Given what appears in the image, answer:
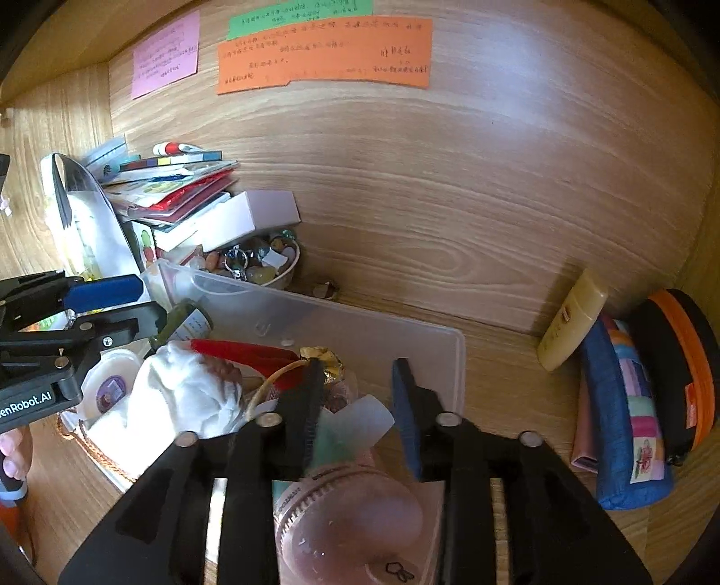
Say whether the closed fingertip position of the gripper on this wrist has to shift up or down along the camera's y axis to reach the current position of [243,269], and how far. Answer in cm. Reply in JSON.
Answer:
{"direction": "up", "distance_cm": 6.3}

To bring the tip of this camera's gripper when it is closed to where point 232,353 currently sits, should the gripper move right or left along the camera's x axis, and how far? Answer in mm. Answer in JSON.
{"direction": "left", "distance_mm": 58}

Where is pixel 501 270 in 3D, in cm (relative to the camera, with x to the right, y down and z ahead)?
(13.7, -2.8, 23.7)

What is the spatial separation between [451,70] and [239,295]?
0.239m

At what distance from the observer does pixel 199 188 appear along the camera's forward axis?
0.212 metres

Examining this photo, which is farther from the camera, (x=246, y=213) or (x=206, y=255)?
(x=206, y=255)

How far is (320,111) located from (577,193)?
9.07 inches

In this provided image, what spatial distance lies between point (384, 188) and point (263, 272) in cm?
12.8

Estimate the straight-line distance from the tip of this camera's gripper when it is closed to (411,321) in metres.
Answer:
0.055

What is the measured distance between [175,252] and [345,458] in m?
0.232

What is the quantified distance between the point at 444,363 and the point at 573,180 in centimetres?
18.6

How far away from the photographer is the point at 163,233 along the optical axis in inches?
7.93

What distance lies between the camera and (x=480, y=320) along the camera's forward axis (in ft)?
0.903

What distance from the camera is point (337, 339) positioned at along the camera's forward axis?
193mm

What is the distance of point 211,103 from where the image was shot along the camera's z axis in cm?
21.1

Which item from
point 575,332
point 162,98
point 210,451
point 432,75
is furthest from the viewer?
point 162,98

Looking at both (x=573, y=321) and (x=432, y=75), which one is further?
(x=573, y=321)

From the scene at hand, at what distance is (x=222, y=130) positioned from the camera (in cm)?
23.0

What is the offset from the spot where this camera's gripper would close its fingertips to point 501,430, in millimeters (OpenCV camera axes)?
(115, 68, 53)

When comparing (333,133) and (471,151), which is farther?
(333,133)

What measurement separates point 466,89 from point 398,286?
0.652ft

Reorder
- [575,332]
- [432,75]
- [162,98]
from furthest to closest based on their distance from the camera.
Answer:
[162,98] → [575,332] → [432,75]

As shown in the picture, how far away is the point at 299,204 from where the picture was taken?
0.261 metres

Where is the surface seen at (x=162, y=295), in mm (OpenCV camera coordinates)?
(-188, -4, 224)

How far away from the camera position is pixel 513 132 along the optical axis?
6.35 inches

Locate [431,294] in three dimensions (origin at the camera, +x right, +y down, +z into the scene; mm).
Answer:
(77, -5, 277)

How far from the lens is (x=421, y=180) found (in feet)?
0.700
